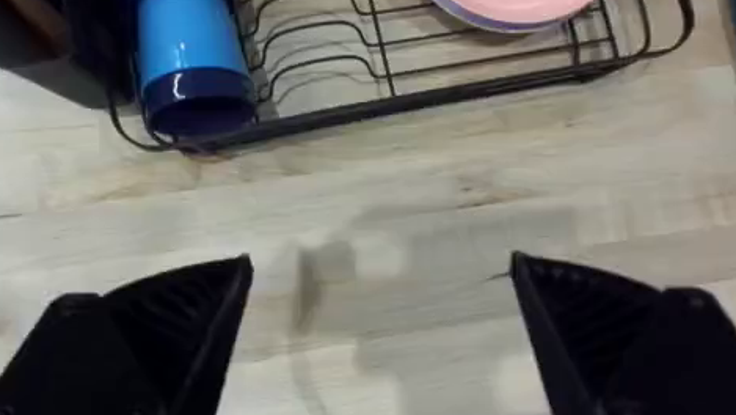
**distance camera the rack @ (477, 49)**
roughly 0.481 m

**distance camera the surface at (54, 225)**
roughly 0.444 m

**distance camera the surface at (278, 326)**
roughly 0.444 m

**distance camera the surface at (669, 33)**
roughly 0.493 m

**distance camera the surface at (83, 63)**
roughly 0.347 m

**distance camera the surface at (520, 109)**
roughly 0.477 m

